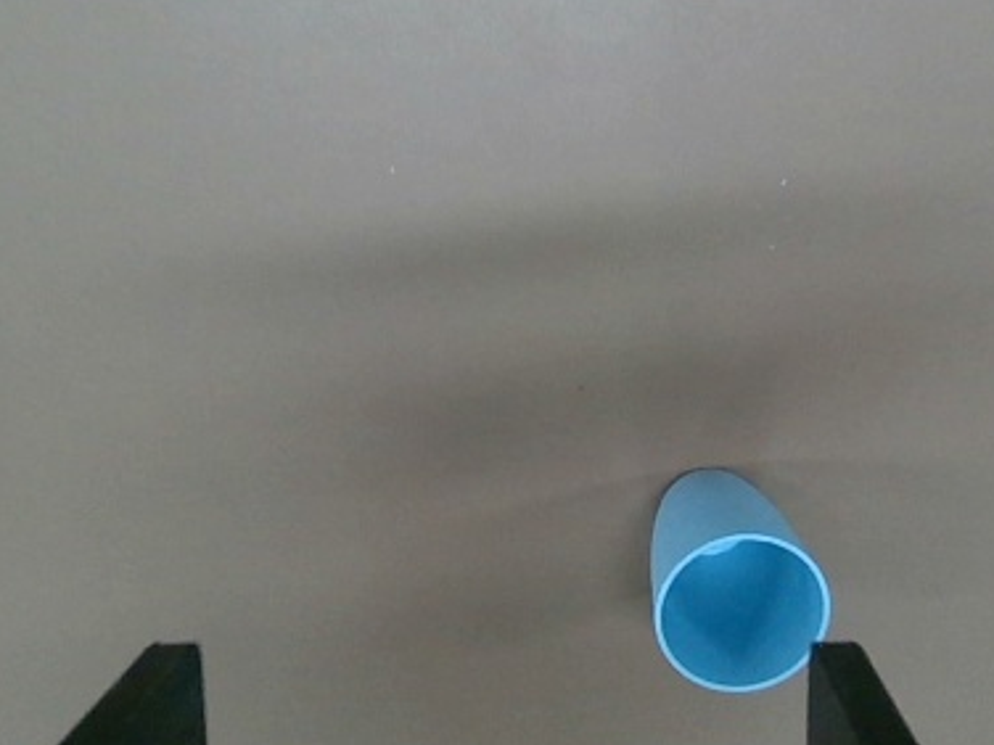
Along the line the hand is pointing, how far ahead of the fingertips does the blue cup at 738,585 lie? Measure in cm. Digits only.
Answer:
35.4
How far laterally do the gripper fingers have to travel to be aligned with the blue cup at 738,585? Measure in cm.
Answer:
right by 9.5
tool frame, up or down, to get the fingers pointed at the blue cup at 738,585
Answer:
down
